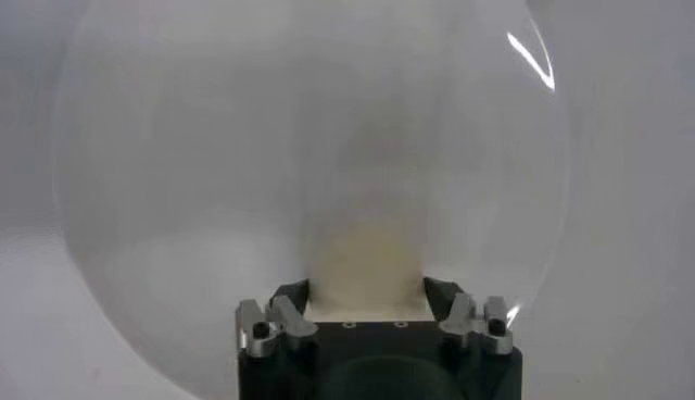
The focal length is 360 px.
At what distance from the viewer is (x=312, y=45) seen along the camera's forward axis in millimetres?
216

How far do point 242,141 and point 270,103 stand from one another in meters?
0.03

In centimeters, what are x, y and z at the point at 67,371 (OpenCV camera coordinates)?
(-15.8, 9.2, 19.8)

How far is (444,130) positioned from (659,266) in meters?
0.25

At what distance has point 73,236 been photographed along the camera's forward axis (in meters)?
0.19

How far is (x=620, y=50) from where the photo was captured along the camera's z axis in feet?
0.94

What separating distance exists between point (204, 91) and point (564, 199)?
0.27 m

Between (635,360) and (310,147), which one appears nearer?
(310,147)

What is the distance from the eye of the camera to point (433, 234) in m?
0.25

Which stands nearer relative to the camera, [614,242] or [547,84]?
[547,84]

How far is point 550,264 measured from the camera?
0.28m

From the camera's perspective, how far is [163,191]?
0.656 ft

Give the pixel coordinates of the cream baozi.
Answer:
(366, 264)

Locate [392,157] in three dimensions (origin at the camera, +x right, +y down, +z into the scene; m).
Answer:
(0.028, -0.032, 0.234)

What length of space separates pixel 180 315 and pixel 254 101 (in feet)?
0.44

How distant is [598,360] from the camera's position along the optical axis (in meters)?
0.31

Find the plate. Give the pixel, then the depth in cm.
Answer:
(218, 163), 20.8 cm

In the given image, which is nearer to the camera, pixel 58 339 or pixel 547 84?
pixel 58 339

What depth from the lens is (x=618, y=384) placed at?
0.31 metres
